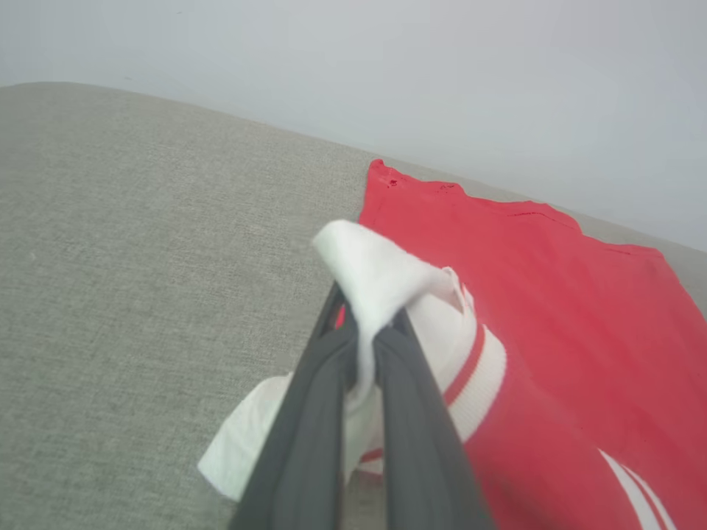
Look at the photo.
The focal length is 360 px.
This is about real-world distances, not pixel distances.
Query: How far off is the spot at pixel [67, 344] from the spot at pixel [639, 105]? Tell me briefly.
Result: It's about 28.4 inches.
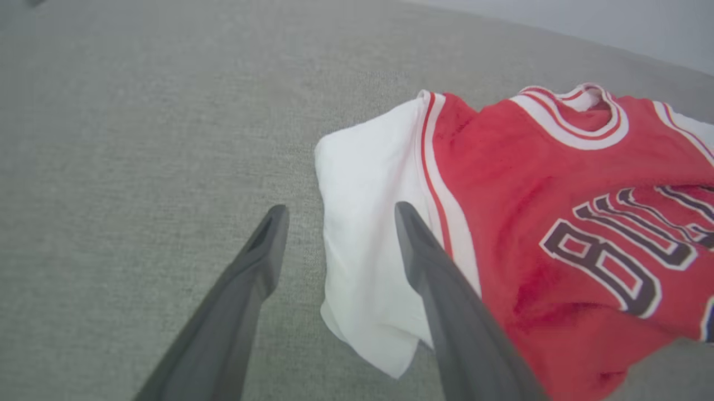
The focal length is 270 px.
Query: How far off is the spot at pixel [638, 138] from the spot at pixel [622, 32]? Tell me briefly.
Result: It's about 19.9 inches.
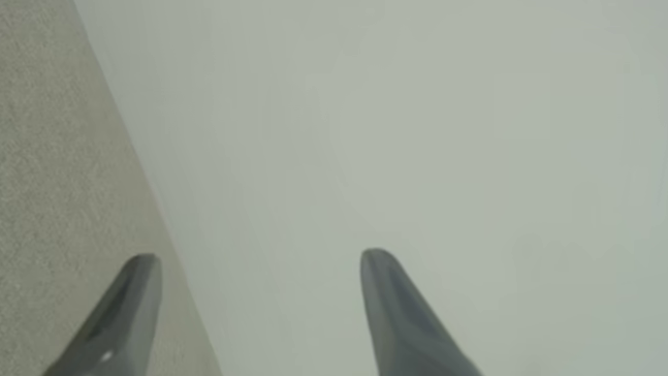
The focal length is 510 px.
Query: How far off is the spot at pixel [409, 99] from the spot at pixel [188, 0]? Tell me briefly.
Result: It's about 11.2 inches.
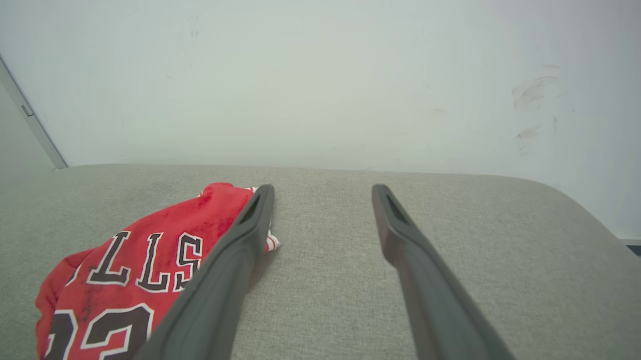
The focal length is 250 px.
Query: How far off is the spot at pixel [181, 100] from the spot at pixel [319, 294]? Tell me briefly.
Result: It's about 24.4 inches.
